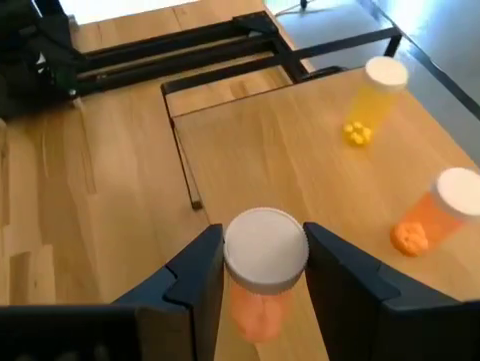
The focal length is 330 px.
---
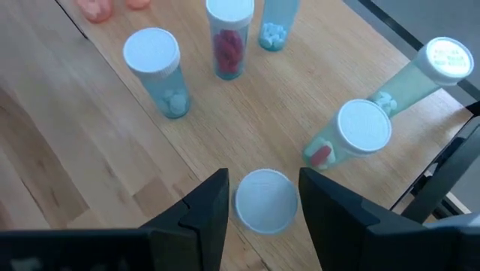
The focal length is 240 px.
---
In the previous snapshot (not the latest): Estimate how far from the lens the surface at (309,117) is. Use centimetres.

26.0

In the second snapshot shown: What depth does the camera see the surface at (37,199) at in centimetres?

28.1

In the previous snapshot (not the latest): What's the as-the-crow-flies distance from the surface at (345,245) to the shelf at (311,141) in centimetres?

16.9

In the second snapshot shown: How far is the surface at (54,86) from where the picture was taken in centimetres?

32.6

